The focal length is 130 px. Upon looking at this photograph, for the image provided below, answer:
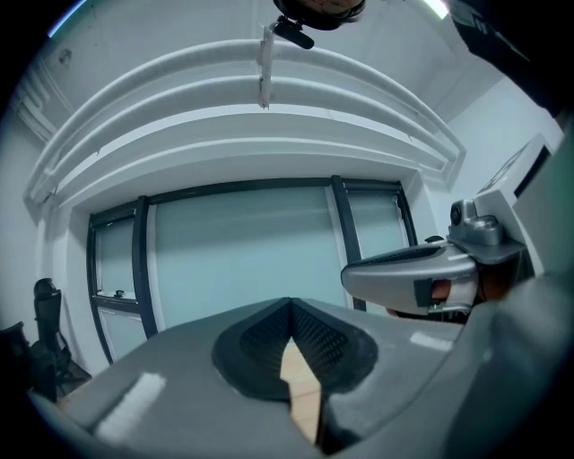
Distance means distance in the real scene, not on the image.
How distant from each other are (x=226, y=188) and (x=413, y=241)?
1865mm

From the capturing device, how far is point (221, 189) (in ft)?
3.250

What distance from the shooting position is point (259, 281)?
93.4 centimetres

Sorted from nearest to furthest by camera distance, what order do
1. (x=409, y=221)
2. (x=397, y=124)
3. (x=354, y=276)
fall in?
(x=354, y=276), (x=397, y=124), (x=409, y=221)

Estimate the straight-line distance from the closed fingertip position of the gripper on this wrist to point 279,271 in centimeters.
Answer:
90.0

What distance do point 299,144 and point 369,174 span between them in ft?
2.516

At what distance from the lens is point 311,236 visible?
1.062m

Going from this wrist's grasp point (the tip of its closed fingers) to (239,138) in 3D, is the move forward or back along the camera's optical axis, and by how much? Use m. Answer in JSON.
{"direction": "forward", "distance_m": 0.592}

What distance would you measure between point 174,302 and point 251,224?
2.910ft

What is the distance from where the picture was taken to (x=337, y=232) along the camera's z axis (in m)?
1.098

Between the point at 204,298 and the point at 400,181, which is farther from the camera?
the point at 400,181

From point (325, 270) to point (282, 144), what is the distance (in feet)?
3.147

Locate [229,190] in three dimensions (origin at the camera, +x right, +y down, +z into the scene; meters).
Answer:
(-0.472, -0.312, 1.008)

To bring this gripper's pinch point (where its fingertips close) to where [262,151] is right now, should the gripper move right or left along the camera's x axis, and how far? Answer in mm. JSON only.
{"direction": "left", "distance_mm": 176}

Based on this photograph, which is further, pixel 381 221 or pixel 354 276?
pixel 381 221

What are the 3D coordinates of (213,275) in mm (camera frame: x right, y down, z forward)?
(-553, 339, 893)

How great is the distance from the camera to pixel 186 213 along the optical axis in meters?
0.952

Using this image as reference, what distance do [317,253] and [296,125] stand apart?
895 mm

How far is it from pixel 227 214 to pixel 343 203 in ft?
3.159

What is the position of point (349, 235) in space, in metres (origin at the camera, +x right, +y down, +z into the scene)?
(0.494, 0.047, 1.045)

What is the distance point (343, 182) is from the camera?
1.152 m

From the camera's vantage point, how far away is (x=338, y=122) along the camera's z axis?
2.223ft

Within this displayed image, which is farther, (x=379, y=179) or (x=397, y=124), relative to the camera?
(x=379, y=179)

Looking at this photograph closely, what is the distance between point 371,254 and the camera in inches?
43.37

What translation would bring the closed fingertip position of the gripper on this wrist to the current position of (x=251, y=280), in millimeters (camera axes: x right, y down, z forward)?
(-275, 313, 818)

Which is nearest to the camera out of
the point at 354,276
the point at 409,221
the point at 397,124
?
the point at 354,276

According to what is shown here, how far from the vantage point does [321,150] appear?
85.6 centimetres
